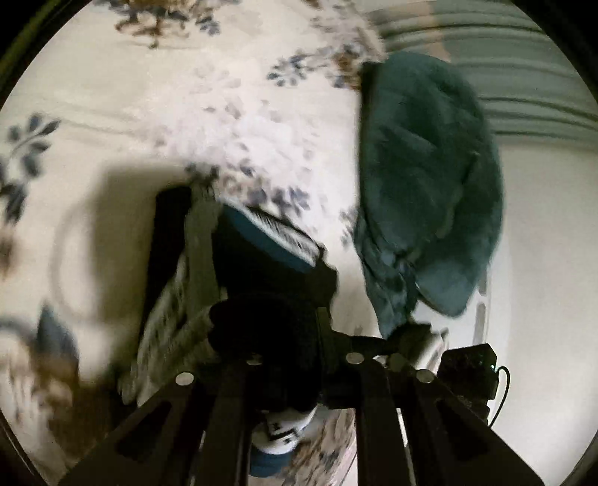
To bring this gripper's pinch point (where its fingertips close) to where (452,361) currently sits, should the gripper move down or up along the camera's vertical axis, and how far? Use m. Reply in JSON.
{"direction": "down", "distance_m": 0.067}

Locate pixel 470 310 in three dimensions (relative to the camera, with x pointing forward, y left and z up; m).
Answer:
(0.680, -0.651, -0.214)

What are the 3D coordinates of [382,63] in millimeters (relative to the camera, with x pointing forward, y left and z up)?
(375, -194, 446)

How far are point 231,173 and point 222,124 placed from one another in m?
0.049

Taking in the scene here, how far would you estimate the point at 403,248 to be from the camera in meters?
0.479

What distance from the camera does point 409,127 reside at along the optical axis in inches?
14.54

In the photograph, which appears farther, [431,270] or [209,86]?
[431,270]

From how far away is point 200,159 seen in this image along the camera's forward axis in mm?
168

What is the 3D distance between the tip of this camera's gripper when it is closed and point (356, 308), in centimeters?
31.3

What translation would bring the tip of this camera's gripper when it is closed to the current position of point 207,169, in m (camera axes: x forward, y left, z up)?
(0.044, 0.077, 0.106)

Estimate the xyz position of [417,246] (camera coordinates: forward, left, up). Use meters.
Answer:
(0.497, -0.280, 0.018)

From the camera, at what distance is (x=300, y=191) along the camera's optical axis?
274mm

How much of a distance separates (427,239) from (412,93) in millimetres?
343

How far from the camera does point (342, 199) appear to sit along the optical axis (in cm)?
36.2

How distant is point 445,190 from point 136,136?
583 mm

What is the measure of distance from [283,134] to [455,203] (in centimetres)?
51.7

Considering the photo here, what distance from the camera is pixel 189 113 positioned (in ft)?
0.500

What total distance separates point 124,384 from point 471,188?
79.9 centimetres

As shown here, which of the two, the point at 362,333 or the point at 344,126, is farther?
the point at 362,333

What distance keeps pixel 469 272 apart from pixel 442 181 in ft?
1.106

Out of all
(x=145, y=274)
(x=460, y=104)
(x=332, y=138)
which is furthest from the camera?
(x=460, y=104)

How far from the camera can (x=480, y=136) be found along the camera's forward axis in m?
0.489

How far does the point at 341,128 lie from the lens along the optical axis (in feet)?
1.189

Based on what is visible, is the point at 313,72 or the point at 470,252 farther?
the point at 470,252

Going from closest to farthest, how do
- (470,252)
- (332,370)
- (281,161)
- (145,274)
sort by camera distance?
(332,370) < (145,274) < (281,161) < (470,252)

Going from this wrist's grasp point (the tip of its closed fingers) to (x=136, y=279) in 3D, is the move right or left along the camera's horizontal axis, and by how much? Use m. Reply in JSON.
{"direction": "left", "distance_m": 0.117}

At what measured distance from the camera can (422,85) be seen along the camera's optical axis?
13.61 inches
